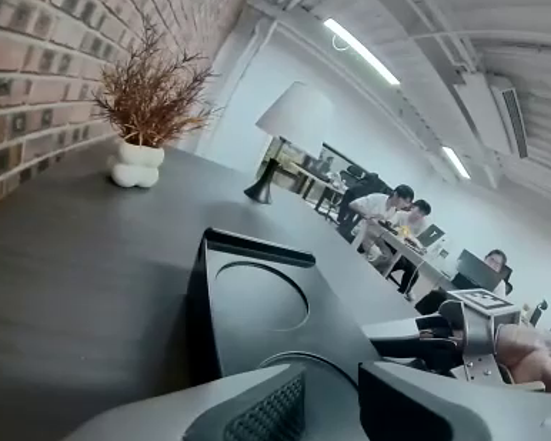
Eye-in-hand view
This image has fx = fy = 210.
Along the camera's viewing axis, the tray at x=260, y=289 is 20 centimetres out.
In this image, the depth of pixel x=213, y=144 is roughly 343 centimetres.
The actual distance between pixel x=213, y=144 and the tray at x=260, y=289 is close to 360 centimetres.
